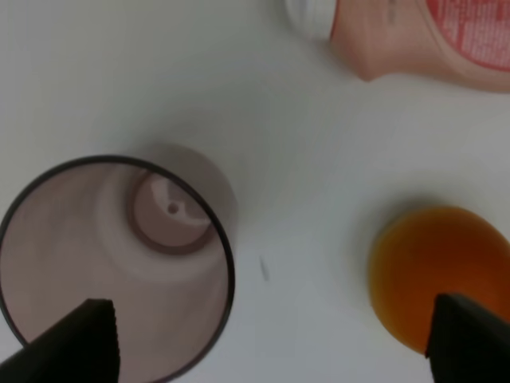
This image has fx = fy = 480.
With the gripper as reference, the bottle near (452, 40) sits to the right.
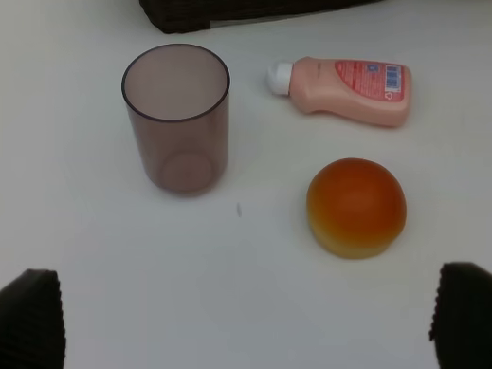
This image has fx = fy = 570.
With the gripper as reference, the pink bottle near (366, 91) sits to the right.
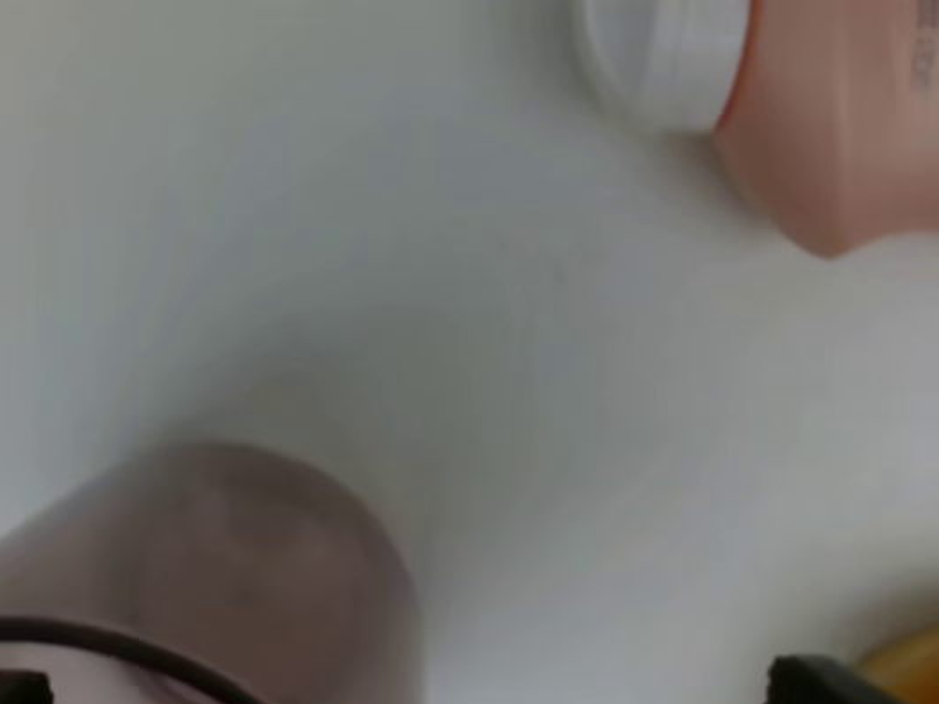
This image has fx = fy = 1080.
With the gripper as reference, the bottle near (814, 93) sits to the right.
